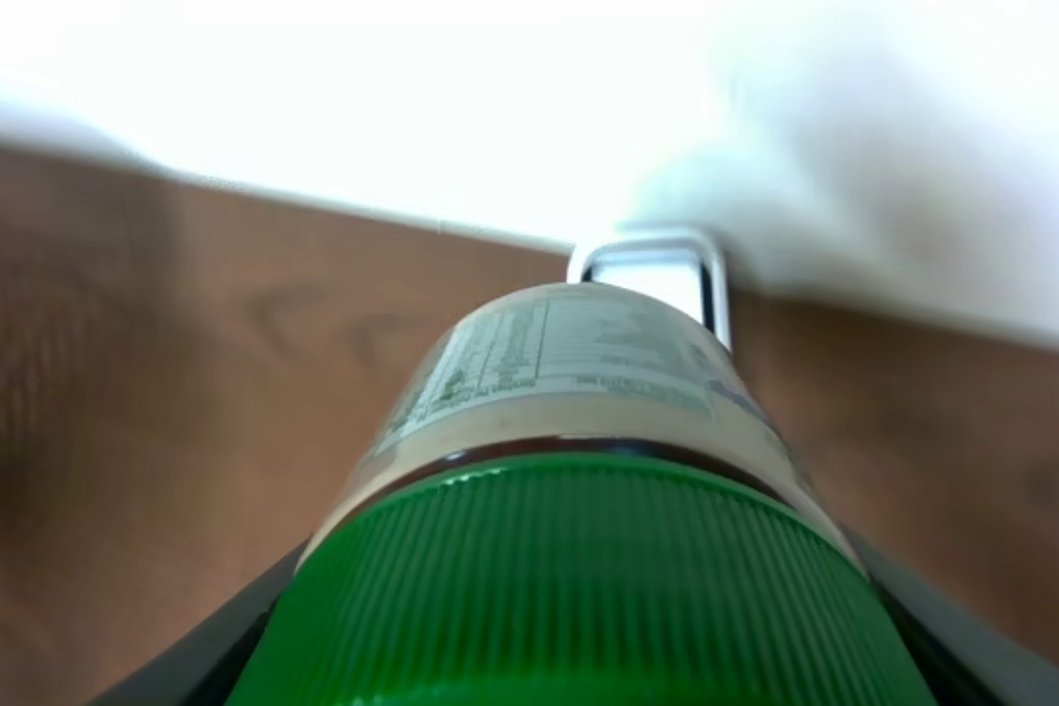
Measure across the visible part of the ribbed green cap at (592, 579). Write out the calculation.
Physical size ~ 6.1 cm
Opposite edges: (295, 579), (863, 579)
Size in pixels = 863 - 295 = 568 px
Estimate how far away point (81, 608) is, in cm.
40.2
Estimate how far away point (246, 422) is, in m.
0.443
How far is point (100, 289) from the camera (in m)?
0.508
